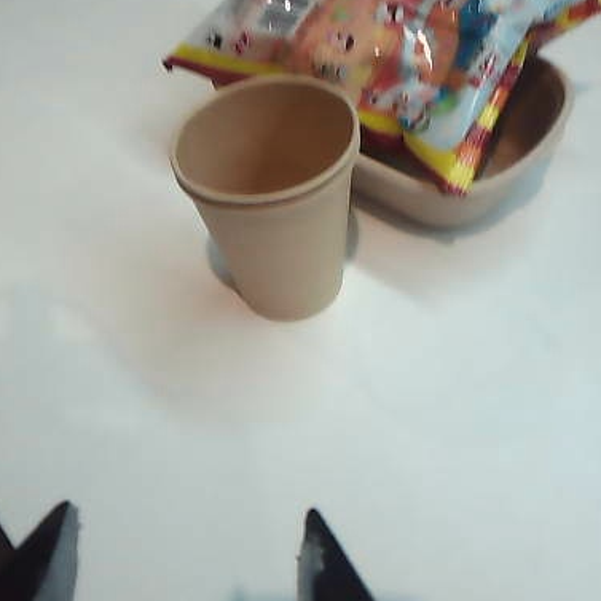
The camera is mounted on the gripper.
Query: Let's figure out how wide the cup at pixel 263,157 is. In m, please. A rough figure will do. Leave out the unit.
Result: 0.07
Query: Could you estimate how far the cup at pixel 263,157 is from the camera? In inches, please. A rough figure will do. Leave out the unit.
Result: 13
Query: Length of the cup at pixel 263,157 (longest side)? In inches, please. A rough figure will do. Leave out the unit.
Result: 4
